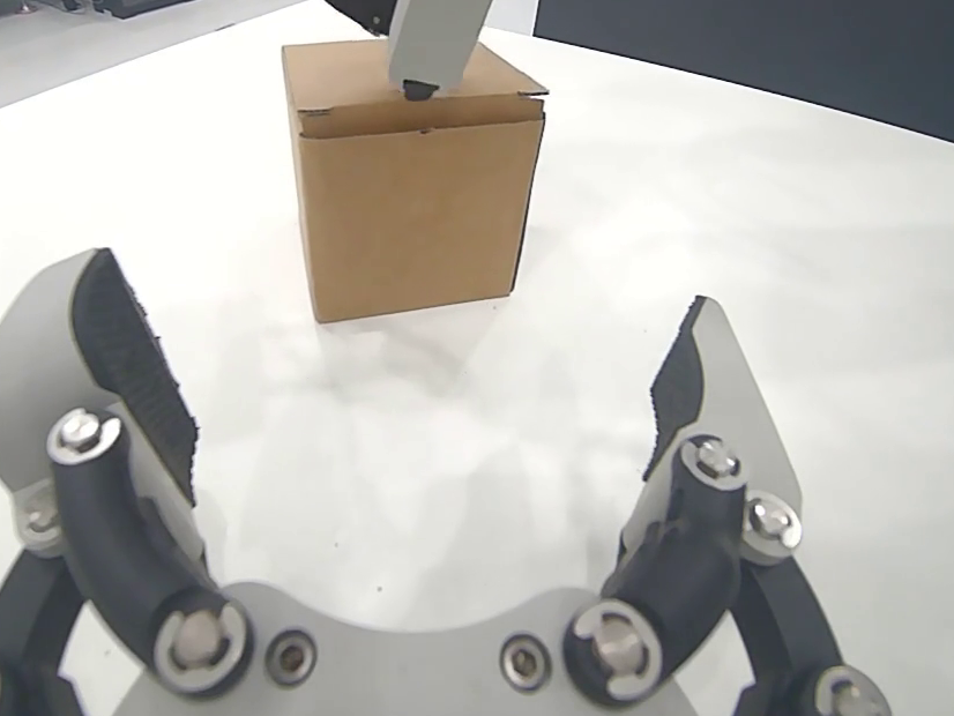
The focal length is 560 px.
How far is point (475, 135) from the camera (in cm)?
18.2
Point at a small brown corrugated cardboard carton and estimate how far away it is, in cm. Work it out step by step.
Position in the image: (412, 198)
Endpoints: (297, 185), (536, 159)
Size in the image = sqrt((536 - 297)^2 + (185 - 159)^2) = 240 px
Real size: about 8.2 cm
Distance = focal length * real size / size in the image = 560 * 8.2 / 240 = 19.1 cm
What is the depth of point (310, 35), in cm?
48.0
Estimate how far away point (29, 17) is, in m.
2.64
